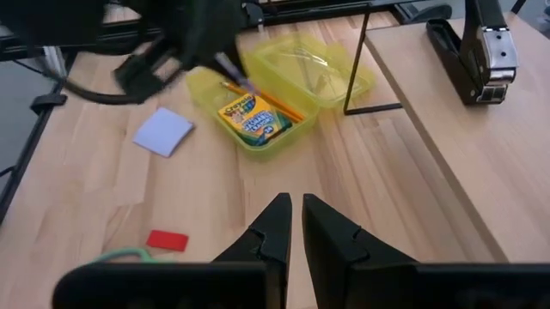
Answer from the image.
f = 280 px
range pixel (100, 226) to the crayon box at (254, 118): 10.3 inches
farther object (the crayon box at (254, 118) | pixel (27, 29)): the crayon box at (254, 118)
pixel (113, 36) distance from lens: 25.1 inches
pixel (100, 226) depth value: 14.5 inches
pixel (70, 104) to pixel (27, 29) straight line: 17.7 inches
pixel (70, 104) camera depth: 20.6 inches
